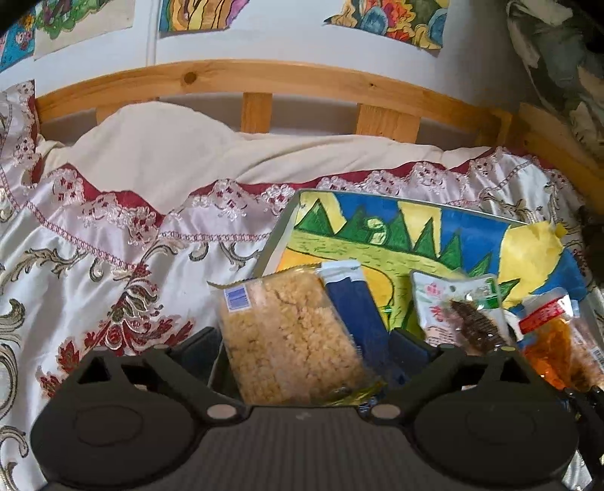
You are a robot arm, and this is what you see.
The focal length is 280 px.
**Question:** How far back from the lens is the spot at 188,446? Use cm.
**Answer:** 4.6 centimetres.

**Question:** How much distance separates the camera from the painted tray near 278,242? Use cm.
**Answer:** 28.2 centimetres.

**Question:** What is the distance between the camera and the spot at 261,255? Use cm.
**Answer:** 25.5 centimetres.

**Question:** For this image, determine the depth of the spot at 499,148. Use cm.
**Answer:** 36.4 centimetres.

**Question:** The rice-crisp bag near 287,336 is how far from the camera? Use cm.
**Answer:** 16.8 centimetres.

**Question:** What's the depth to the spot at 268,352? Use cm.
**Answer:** 15.9 centimetres.

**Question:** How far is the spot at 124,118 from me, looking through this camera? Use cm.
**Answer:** 30.4 centimetres.

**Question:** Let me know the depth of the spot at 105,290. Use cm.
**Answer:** 22.3 centimetres.

